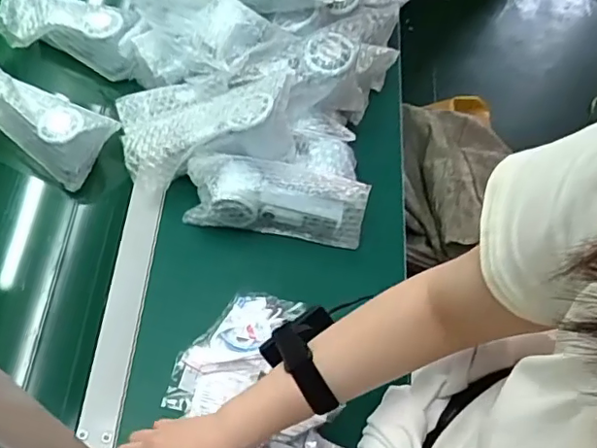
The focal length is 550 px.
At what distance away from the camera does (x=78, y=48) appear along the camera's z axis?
0.780 m

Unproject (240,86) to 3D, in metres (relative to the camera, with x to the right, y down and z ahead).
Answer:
(-0.072, -0.153, 0.662)

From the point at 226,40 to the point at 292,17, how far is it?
0.087 m

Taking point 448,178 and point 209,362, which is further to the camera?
point 448,178

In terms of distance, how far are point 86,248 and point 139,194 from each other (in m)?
0.091

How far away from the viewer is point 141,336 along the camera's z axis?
0.729 meters

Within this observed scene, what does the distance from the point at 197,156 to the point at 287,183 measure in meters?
0.118

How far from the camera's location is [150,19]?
733 millimetres

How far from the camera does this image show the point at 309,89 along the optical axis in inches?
26.59

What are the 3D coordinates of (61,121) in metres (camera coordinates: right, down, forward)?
(-0.294, -0.123, 0.672)

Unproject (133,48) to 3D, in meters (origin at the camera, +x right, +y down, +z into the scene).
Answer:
(-0.220, -0.223, 0.739)

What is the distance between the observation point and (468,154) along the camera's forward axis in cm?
121.4

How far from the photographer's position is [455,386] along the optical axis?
1.573 feet

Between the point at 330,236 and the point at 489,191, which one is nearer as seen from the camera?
the point at 489,191

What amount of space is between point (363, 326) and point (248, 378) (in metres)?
0.161

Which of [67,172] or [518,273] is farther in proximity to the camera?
[67,172]

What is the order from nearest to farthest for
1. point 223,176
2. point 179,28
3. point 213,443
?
point 213,443 < point 223,176 < point 179,28

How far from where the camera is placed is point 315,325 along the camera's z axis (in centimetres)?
48.1

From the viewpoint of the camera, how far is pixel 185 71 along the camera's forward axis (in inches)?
29.09

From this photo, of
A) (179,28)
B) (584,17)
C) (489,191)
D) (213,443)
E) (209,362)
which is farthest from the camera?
(584,17)

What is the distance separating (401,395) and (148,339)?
39.2cm

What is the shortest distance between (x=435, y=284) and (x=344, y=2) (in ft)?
1.430

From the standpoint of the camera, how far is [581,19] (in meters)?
2.072
